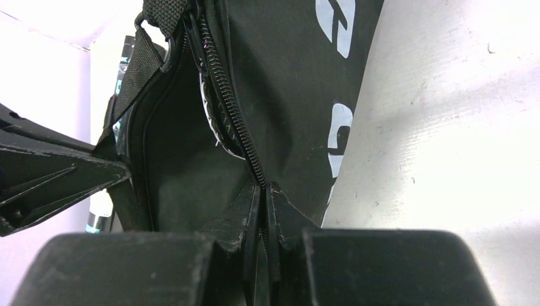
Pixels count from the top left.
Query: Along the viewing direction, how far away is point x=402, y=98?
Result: About 24.8 cm.
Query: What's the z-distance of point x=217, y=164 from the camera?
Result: About 22.4 cm.
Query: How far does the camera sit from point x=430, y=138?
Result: About 23.1 cm.
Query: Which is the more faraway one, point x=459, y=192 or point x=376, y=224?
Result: Point x=376, y=224.
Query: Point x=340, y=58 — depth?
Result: About 22.7 cm.
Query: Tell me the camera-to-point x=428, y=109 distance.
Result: About 23.4 cm.
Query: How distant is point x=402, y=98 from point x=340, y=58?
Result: About 7.1 cm.
